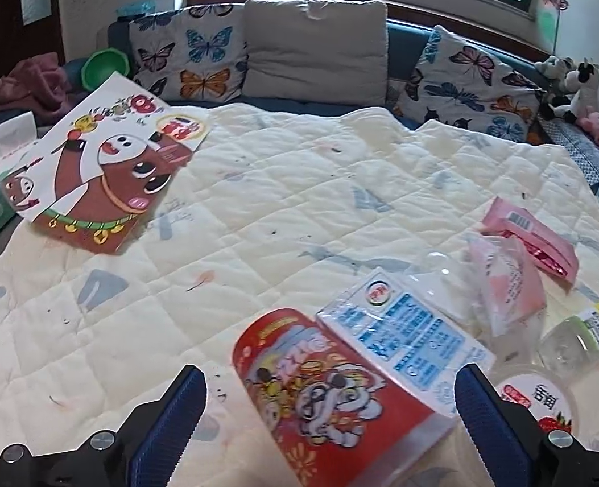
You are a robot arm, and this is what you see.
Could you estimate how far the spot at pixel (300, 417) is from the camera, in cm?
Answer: 14.6 centimetres
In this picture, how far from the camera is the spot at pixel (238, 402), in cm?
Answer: 21.2 centimetres
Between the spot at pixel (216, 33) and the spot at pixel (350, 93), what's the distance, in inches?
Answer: 25.4 inches
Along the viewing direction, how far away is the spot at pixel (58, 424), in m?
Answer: 0.183 metres
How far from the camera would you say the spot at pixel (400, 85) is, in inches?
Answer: 55.5 inches
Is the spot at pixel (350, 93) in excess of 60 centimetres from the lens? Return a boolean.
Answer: true
